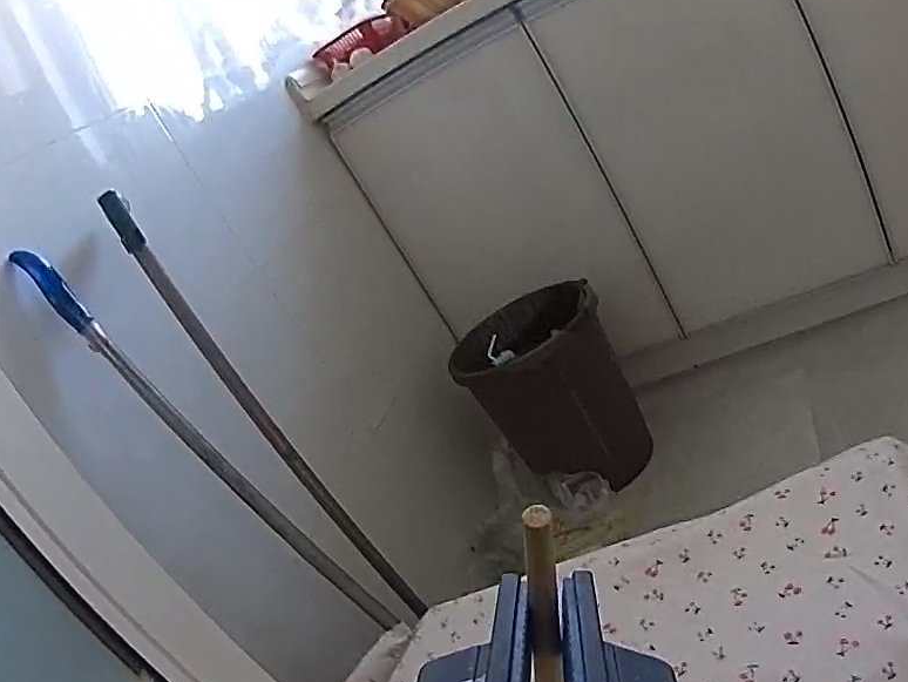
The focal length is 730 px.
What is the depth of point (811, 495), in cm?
57.8
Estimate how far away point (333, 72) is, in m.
1.180
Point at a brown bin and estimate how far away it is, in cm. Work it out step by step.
Location: (562, 400)
Opposite edges: (493, 422), (622, 372)
Size in pixels = sqrt((622 - 493)^2 + (422 - 372)^2) = 138 px
True size: about 21.8 cm
Distance from the camera = focal length * true size / size in pixels = 730 * 21.8 / 138 = 115.3 cm
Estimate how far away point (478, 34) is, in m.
1.042
